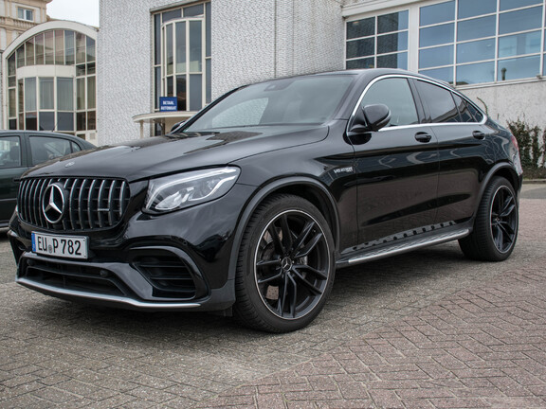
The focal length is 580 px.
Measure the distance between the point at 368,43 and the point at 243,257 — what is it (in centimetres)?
2674

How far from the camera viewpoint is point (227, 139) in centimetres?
379

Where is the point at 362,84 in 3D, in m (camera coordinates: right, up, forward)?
(0.69, 0.92, 4.51)

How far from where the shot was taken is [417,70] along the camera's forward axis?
2633 centimetres

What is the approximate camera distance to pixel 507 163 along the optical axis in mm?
5855

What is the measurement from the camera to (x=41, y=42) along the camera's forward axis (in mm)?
37107

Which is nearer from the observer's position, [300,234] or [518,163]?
[300,234]

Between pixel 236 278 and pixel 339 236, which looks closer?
pixel 236 278

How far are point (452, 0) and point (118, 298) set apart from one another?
2546cm

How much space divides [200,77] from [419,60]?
34.8 feet

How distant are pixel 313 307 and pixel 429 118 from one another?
2270 millimetres

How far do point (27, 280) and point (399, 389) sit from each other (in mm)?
2414

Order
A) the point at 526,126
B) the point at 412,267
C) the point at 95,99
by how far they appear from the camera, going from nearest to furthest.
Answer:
the point at 412,267 → the point at 526,126 → the point at 95,99

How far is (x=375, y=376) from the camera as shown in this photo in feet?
9.33

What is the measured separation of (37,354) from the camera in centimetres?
322

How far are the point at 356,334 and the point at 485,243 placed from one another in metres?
2.58

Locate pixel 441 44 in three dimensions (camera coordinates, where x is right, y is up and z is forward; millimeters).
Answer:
(7330, 7003, 25576)

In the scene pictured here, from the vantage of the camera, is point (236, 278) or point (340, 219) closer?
point (236, 278)

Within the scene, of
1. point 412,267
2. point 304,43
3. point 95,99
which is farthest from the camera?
point 95,99

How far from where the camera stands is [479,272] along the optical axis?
5.30 m

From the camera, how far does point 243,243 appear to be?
10.9ft

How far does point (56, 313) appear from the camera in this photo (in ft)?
13.3

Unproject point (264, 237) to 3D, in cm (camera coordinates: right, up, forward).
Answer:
(-5, -19, 347)
